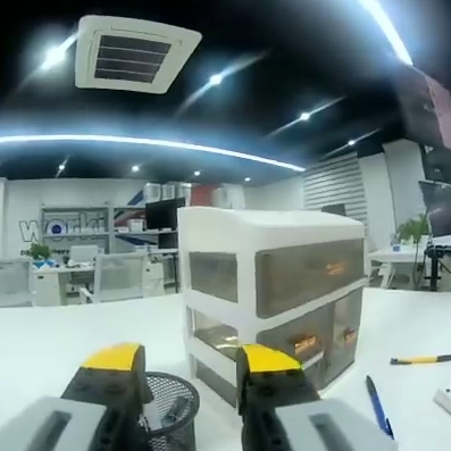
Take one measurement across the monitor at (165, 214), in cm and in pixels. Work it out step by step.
Actual span ≈ 36.3 cm
Endpoints: (165, 200), (165, 228)
Span in the image = 228 - 200 = 28 px
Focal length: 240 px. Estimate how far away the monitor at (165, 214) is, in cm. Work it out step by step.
Distance = focal length * actual span / span in the image = 240 * 36.3 / 28 = 311.1 cm
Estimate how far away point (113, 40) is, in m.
1.292
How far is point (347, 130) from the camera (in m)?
3.291
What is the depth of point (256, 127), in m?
3.479
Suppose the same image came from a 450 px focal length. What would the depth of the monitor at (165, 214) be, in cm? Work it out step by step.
Distance = focal length * actual span / span in the image = 450 * 36.3 / 28 = 583.4 cm
